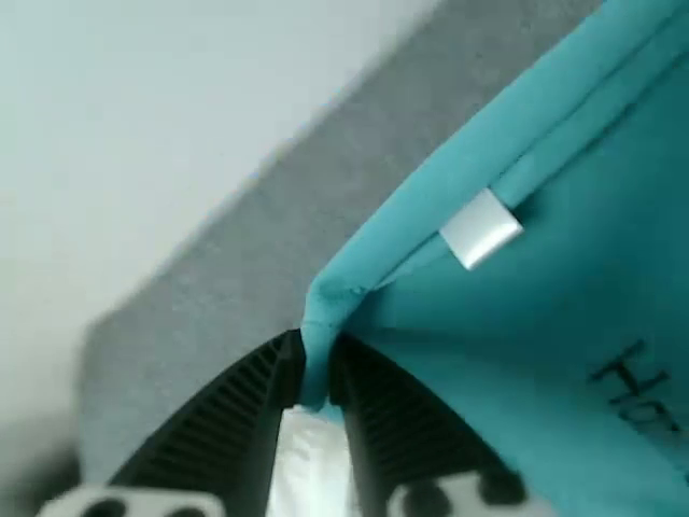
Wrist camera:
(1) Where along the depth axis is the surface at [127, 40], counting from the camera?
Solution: 16.4 inches.
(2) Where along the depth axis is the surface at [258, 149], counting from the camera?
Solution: 21.2 inches.
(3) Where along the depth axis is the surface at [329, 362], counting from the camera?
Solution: 4.9 inches.
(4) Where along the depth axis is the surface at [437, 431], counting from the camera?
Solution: 3.6 inches.
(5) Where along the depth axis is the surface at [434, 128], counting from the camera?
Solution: 16.7 inches.
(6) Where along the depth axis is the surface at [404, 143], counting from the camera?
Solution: 17.2 inches.
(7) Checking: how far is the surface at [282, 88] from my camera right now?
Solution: 19.6 inches.
